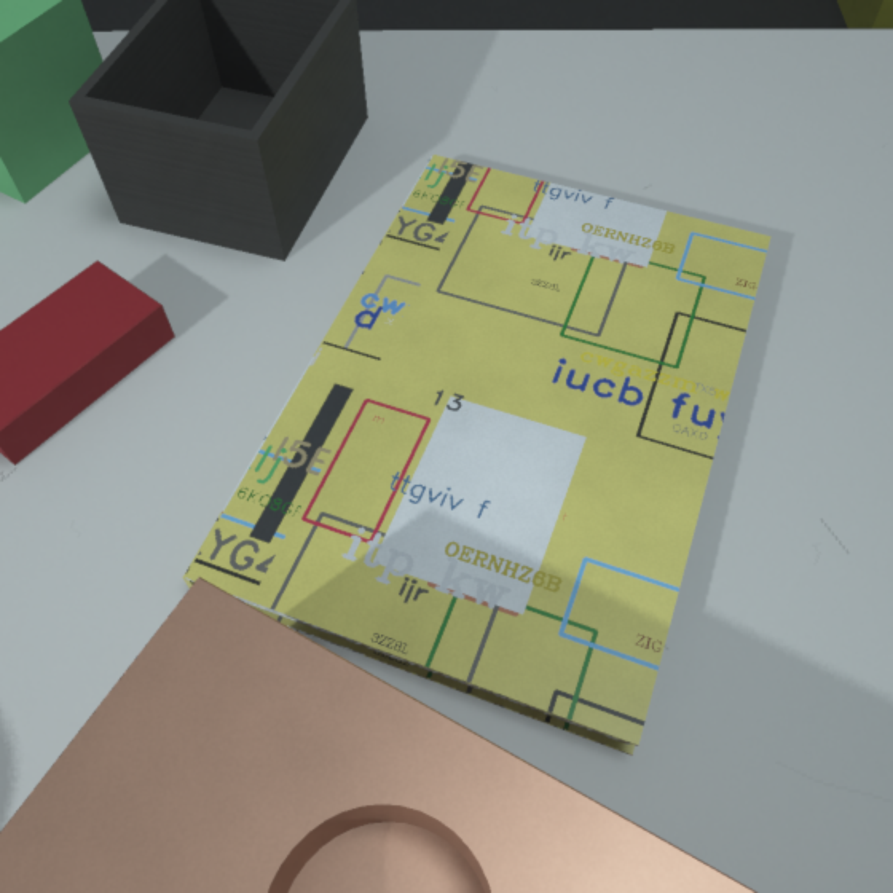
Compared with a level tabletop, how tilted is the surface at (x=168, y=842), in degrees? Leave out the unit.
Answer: 0
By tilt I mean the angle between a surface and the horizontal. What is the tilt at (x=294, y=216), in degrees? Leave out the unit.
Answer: 90
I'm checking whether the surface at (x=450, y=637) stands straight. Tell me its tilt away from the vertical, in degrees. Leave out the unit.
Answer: 90
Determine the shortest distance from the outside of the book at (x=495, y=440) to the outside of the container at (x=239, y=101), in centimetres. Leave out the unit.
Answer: 3.2
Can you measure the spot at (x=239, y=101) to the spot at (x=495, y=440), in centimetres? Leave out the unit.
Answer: 19.6
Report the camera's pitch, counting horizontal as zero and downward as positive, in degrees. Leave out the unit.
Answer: 57
